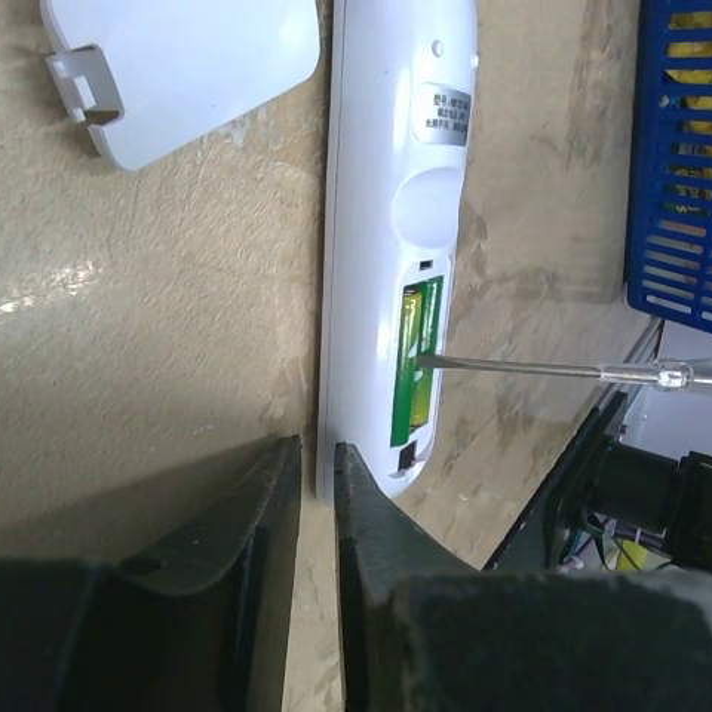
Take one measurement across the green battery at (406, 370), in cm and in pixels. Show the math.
True size ≈ 4.4 cm
Edges: (400, 446), (413, 289)
Size in pixels = sqrt((413 - 400)^2 + (446 - 289)^2) = 158 px
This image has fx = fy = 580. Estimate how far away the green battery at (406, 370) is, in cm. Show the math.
Distance = focal length * true size / size in pixels = 580 * 4.4 / 158 = 16.2 cm
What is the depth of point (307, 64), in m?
0.119
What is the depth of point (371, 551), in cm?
8.1
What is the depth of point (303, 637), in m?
0.184
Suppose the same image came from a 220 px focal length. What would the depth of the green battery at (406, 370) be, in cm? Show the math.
Distance = focal length * true size / size in pixels = 220 * 4.4 / 158 = 6.1 cm
